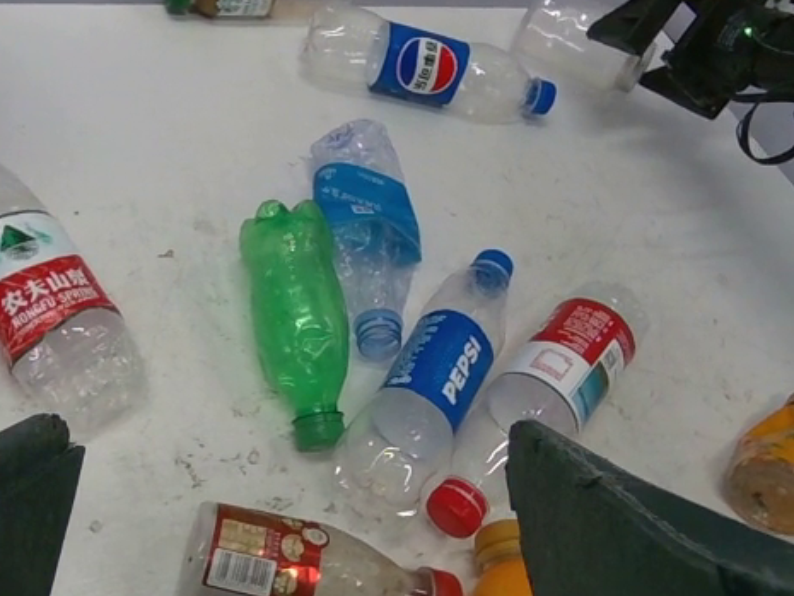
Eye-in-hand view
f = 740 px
Q1. In the frame, are the gripper jaws left or right of the red cap at <453, 502>?
A1. Left

Q2. For a robot that picked up the green bottle, which way would it carry it to reach the red cap at <453, 502>, left or right in the frame?
A2. Right

Q3. is the red cap at <453, 502> down or up from the green bottle in the frame
A3. Down

